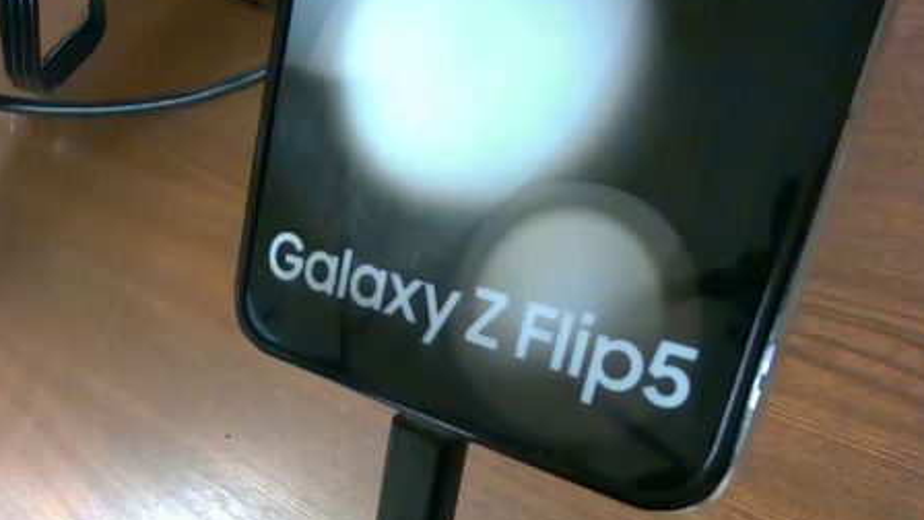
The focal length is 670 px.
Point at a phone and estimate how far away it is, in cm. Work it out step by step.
Position in the image: (553, 135)
Edges: (269, 79), (807, 252)
Apparent span = √((807 - 269)² + (252 - 79)²) = 565 px
Actual span ≈ 6.4 cm
Distance from the camera = focal length × actual span / apparent span = 670 × 6.4 / 565 = 7.6 cm
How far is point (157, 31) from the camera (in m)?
0.644
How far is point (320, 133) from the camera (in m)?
0.082
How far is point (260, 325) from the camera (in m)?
0.088
